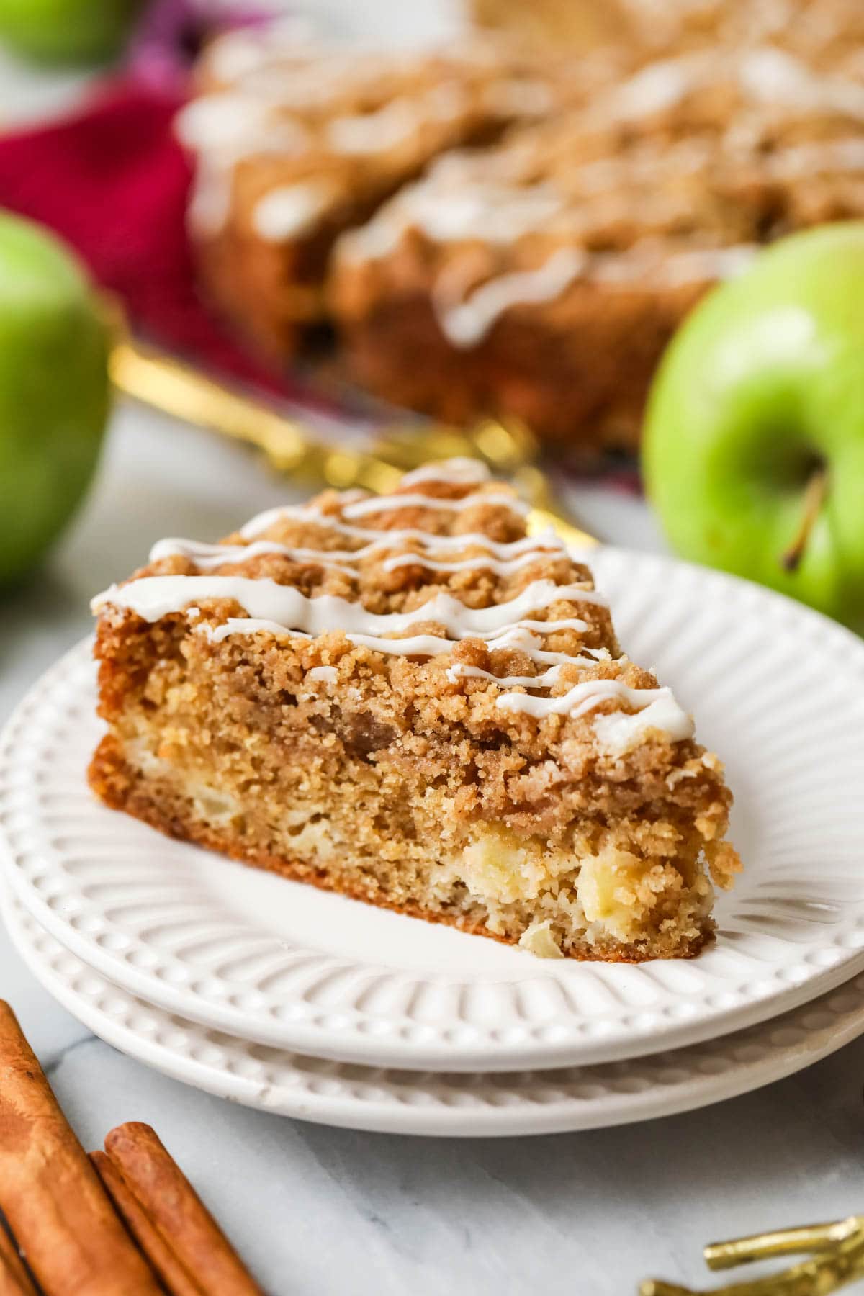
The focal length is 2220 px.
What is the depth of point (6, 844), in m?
0.33
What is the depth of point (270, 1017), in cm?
30.0
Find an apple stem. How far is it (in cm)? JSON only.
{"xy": [807, 518], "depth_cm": 40.3}
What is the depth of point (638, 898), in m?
0.32
